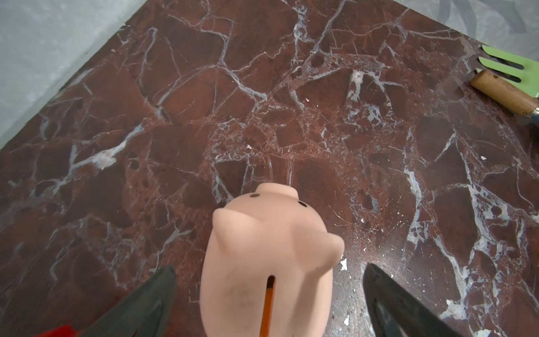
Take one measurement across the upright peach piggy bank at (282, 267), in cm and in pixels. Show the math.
Actual size ~ 8.5 cm
Edge pixels: (205, 253), (332, 277)
Size in the image = sqrt((332 - 205)**2 + (277 - 253)**2) = 129 px
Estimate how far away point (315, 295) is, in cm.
11.2
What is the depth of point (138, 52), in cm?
25.7
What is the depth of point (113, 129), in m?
0.227
